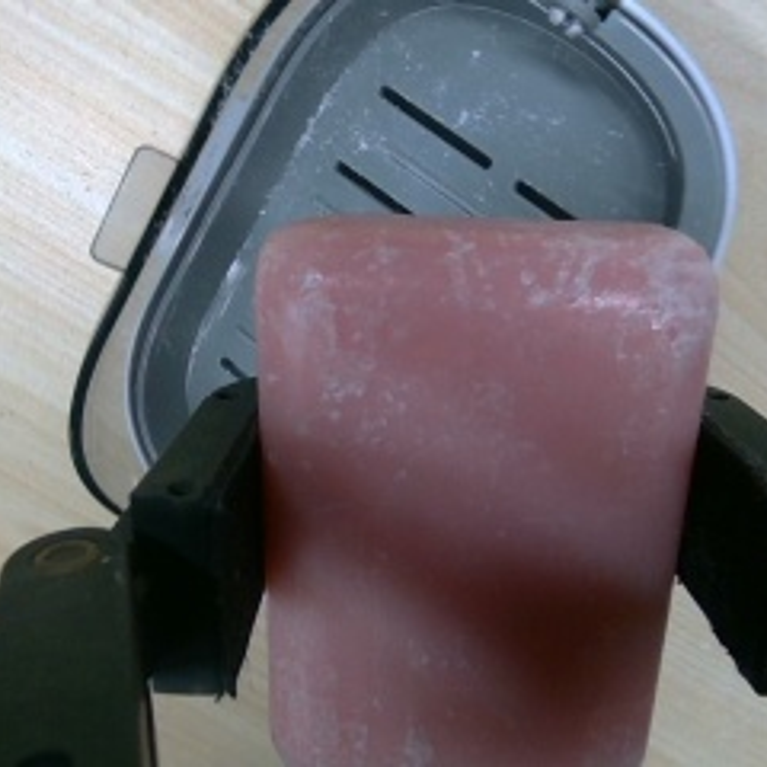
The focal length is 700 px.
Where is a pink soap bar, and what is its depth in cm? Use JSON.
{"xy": [484, 346], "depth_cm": 7.4}
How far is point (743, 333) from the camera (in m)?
0.168
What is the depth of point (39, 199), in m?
0.172
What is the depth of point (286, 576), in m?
0.085
